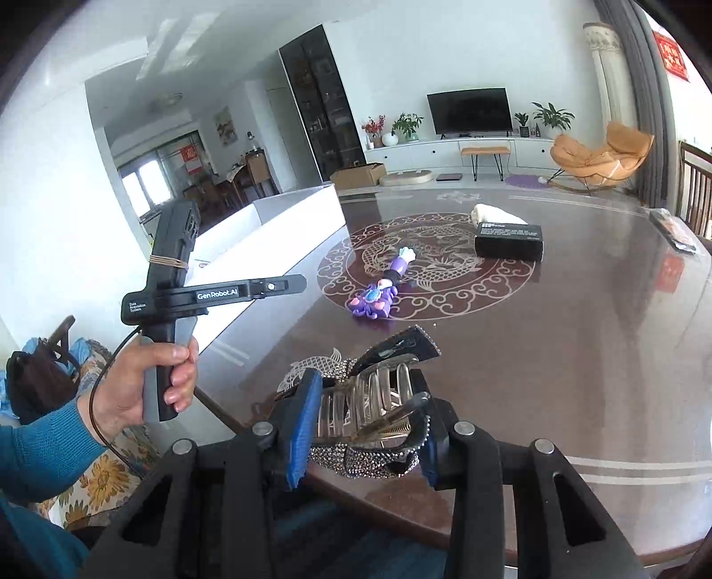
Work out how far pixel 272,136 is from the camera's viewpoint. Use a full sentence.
The camera depth at pixel 272,136 is 3.96 meters.
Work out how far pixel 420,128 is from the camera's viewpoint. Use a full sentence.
The camera depth at pixel 420,128 is 2.66 meters.
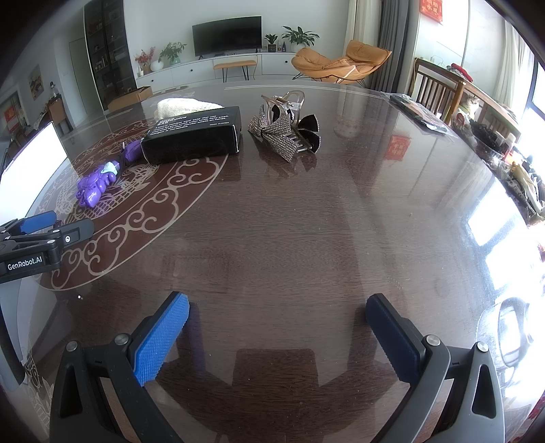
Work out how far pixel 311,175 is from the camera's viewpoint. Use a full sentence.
The camera depth at pixel 311,175 is 0.18 meters.
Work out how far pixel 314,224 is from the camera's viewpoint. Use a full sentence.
The camera depth at pixel 314,224 is 0.15 meters.
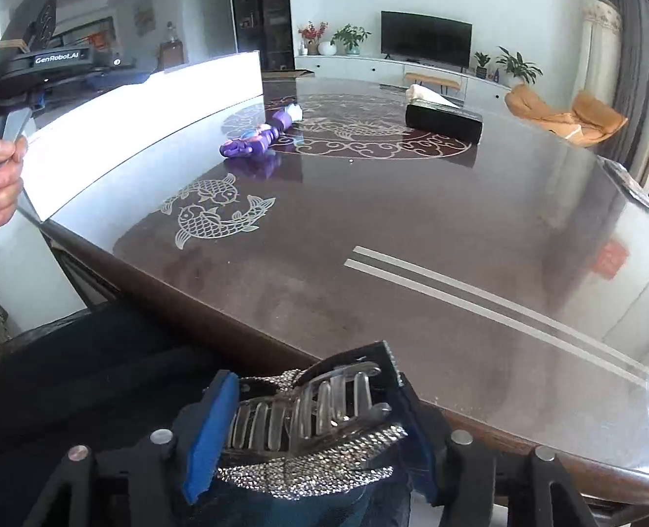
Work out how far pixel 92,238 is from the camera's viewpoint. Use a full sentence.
The camera depth at pixel 92,238 is 0.22 meters.
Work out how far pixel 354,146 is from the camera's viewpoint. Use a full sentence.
The camera depth at pixel 354,146 is 0.32 meters.
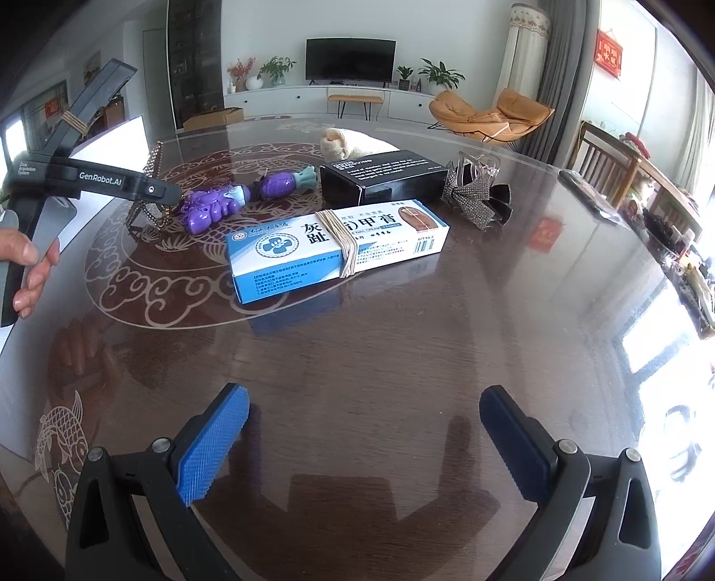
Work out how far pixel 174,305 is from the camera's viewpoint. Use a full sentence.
The camera depth at pixel 174,305 is 0.15 meters.
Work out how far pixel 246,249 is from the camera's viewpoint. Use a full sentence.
The camera depth at pixel 246,249 is 0.14 meters.
